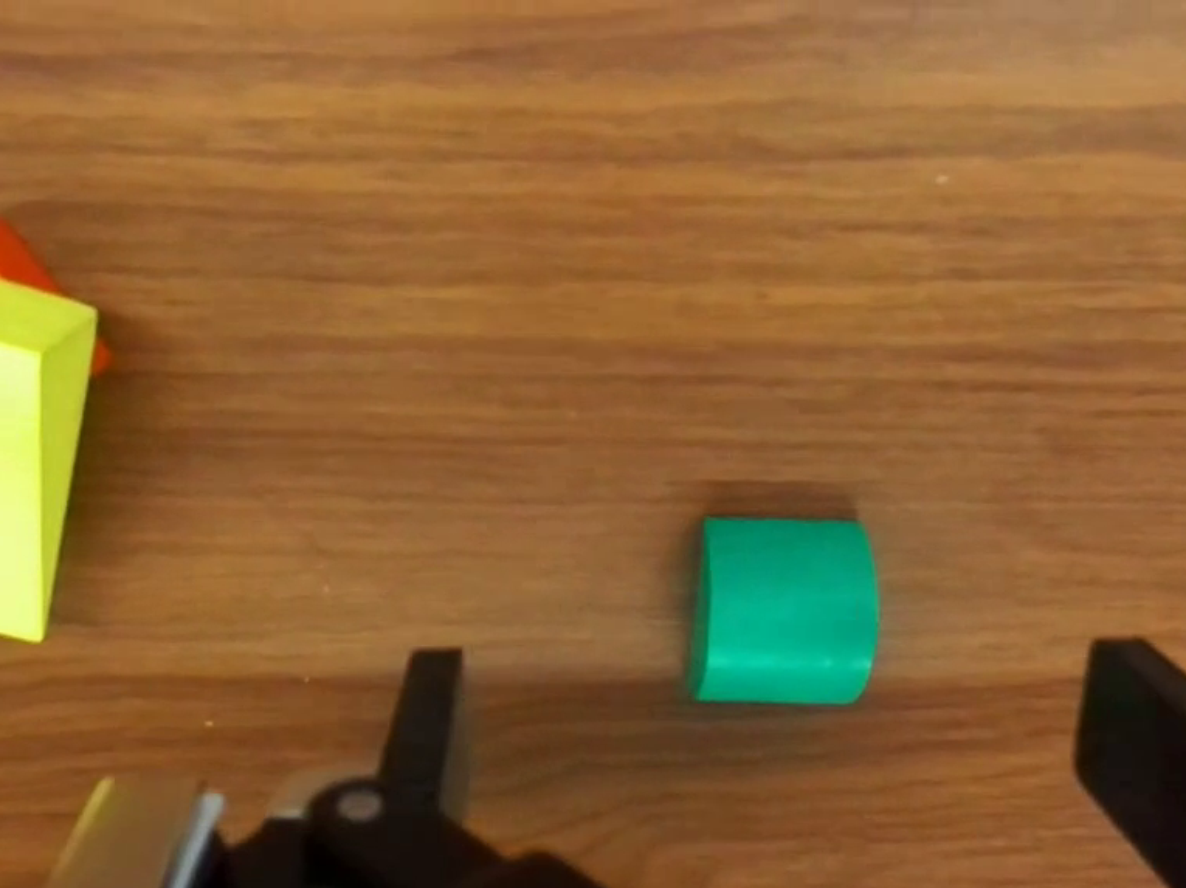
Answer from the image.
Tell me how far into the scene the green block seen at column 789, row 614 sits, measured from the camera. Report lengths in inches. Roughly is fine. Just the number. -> 8
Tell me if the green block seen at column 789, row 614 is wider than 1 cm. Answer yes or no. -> Yes
